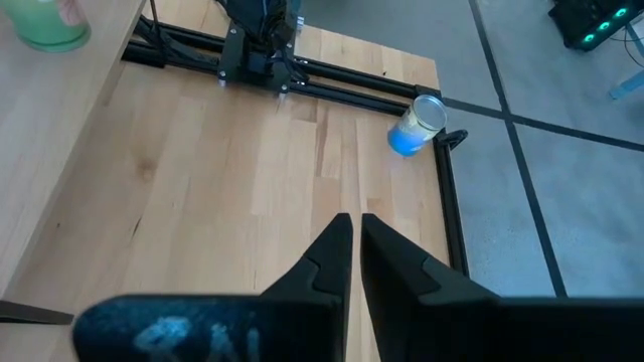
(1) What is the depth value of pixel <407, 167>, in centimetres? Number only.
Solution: 60.7
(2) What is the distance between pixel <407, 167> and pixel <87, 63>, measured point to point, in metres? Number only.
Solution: 0.499
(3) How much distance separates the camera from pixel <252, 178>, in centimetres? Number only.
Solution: 51.0
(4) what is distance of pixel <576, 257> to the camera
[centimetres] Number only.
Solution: 172.2
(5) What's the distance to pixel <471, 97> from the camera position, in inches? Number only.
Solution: 83.1
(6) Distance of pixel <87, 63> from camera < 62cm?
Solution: yes
